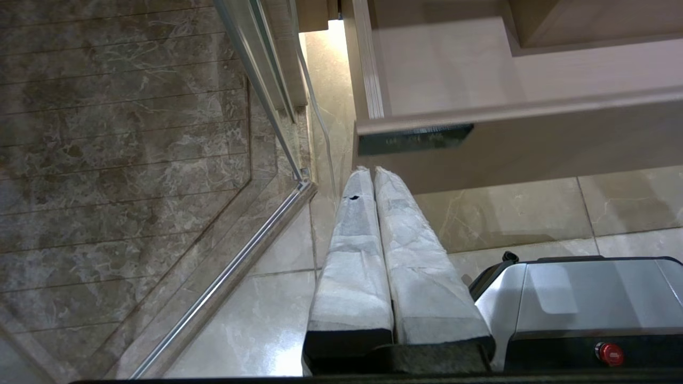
Identify whichever of the spot at pixel (145, 263) and the spot at pixel (425, 102) lies farther from the camera.
=> The spot at pixel (145, 263)
Identify whichever of the spot at pixel (412, 53) and the spot at pixel (169, 295) lies farther from the camera.
=> The spot at pixel (169, 295)
I'd like the distance from the camera to the spot at pixel (67, 212).
=> 71.5 cm
